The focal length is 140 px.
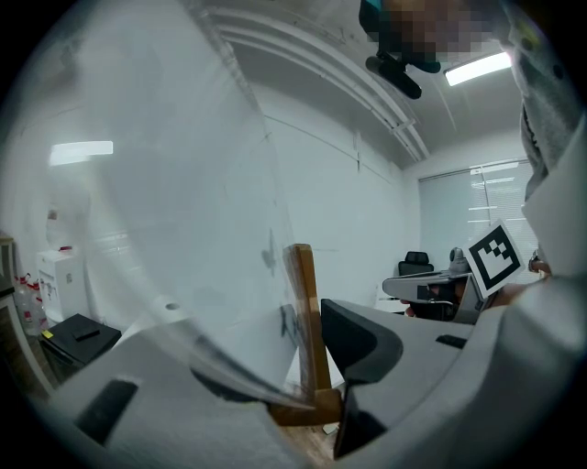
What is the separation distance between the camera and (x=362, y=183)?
1.564 m

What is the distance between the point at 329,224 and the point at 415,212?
198.4cm

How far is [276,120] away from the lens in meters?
1.055

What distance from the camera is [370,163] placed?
1.689 m

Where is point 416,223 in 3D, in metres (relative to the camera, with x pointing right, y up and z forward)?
(2.153, 0.194, 1.949)

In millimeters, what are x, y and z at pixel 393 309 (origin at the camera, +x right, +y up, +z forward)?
(867, -651, 957)

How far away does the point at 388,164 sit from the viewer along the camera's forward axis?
1.989 m

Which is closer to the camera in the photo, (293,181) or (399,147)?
(293,181)

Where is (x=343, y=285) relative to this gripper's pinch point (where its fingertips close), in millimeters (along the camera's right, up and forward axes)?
(513, -485, 1244)

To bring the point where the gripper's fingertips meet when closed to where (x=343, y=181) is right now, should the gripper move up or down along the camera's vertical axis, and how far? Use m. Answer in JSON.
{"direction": "up", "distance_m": 0.620}

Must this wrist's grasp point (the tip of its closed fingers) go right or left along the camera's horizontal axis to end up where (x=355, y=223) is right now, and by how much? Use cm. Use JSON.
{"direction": "right", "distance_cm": 67.6}

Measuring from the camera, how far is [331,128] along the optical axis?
1.381 metres

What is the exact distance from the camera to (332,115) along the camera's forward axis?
1.416 metres

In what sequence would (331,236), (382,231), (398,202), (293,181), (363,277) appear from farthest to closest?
(398,202) → (382,231) → (363,277) → (331,236) → (293,181)

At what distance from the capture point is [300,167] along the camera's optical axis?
1150mm

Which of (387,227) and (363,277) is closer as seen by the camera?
(363,277)

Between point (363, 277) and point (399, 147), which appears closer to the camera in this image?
point (363, 277)

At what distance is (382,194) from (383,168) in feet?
1.747

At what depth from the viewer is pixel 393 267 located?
1.915 metres

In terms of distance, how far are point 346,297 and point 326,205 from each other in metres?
1.000

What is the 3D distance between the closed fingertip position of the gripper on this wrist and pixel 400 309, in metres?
1.408

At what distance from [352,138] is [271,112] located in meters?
1.141

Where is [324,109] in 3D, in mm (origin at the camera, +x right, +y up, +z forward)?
(380, 1556, 1356)

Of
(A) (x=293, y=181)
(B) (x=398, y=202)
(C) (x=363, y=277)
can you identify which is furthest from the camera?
(B) (x=398, y=202)

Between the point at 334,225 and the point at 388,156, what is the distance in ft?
6.597

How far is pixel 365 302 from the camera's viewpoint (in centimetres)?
155.5

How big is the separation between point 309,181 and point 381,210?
4.023ft
